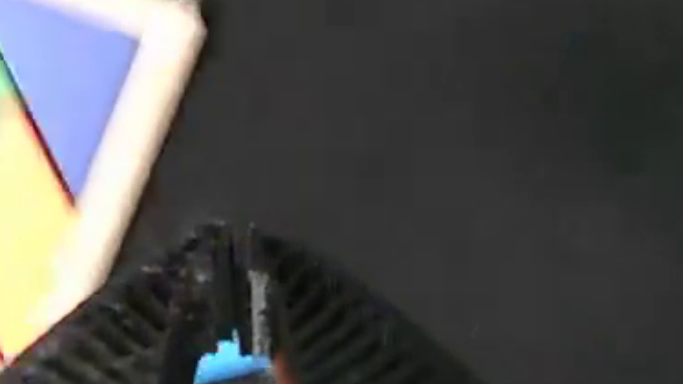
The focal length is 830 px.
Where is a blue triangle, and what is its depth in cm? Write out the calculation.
Location: (70, 64)
Opposite edges: (17, 86), (123, 32)
Span in pixels = √((123 − 17)² + (86 − 32)²) = 119 px
Real span ≈ 2.9 cm
Distance from the camera = focal length × real span / span in pixels = 830 × 2.9 / 119 = 20.2 cm
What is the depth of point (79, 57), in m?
0.203
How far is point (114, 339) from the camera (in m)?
0.104
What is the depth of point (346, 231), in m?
0.223
